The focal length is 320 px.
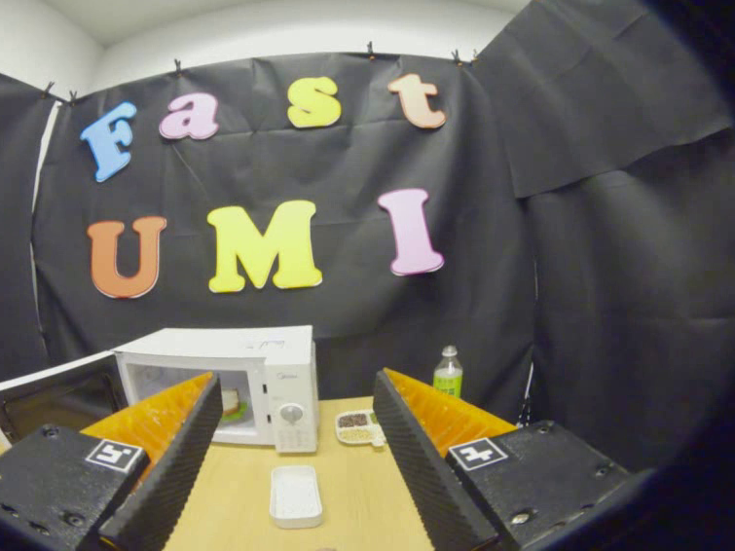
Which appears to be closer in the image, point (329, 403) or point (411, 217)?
point (329, 403)

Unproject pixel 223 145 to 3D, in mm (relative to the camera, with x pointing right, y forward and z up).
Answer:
(-465, 871, 500)

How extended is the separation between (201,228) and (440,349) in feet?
2.94

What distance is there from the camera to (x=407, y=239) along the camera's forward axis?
96.5 centimetres

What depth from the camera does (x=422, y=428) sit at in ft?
0.33

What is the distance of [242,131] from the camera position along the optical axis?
0.89 metres

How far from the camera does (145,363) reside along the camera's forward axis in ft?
1.56

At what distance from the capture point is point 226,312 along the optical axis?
87.5cm

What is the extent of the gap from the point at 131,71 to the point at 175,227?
147.3cm

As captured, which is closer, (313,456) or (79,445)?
(79,445)

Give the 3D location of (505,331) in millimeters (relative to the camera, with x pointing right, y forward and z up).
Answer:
(494, 995, -222)

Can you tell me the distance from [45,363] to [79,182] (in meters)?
0.75

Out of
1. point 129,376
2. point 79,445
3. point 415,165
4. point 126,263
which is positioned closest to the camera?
point 79,445

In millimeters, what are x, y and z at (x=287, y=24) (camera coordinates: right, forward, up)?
(-336, 1202, 1667)

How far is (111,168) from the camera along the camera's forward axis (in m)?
0.72

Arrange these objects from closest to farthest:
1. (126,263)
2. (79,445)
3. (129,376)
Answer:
(79,445) < (129,376) < (126,263)

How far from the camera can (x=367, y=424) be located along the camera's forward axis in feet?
2.10

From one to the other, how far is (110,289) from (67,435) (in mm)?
989

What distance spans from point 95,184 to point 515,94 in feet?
5.04

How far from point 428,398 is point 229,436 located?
1.937 feet

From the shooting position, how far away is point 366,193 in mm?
962

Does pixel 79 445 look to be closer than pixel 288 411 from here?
Yes

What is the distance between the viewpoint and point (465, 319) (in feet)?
3.25
